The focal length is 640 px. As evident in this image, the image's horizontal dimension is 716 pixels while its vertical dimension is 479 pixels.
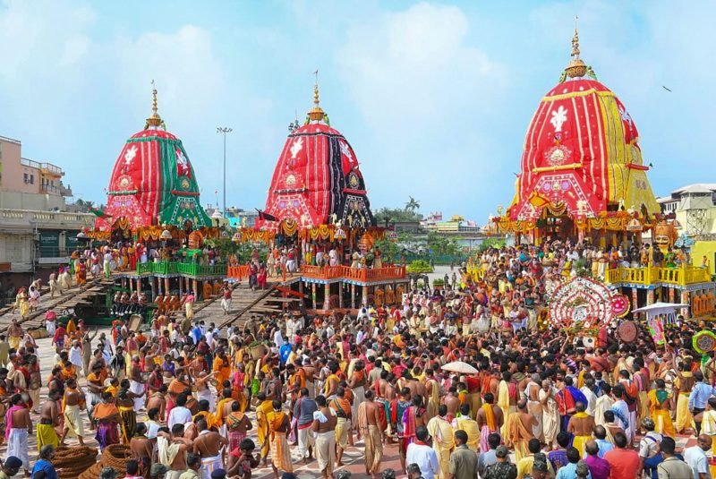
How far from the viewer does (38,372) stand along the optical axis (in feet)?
41.2

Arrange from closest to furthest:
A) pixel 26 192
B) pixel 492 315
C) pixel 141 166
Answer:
pixel 492 315 → pixel 141 166 → pixel 26 192

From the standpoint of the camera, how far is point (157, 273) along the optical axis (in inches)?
1213

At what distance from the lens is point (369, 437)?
9.06m

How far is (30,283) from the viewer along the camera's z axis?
121 feet

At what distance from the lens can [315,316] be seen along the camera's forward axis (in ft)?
84.0

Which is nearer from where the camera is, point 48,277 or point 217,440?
point 217,440

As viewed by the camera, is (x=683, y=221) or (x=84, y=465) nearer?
(x=84, y=465)

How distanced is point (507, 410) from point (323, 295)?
19.1 m

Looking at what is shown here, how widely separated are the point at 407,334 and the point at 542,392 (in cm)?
692

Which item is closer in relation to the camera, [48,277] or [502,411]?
[502,411]

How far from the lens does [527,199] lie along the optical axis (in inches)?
1077

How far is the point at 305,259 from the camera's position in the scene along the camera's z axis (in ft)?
96.2

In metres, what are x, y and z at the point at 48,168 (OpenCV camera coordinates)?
(-25.82, -5.90, 53.50)

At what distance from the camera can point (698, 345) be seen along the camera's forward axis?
1271 centimetres

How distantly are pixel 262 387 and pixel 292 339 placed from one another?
858 cm

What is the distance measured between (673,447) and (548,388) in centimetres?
284

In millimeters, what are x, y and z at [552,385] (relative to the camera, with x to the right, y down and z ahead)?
(2929, 2195, 9641)

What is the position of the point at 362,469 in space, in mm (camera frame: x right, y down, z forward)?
(60, 3433, 9562)

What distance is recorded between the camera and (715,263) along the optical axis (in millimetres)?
33969

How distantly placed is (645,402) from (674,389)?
875 mm

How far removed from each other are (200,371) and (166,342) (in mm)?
3184

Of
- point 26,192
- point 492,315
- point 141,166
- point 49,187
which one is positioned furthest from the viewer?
point 49,187
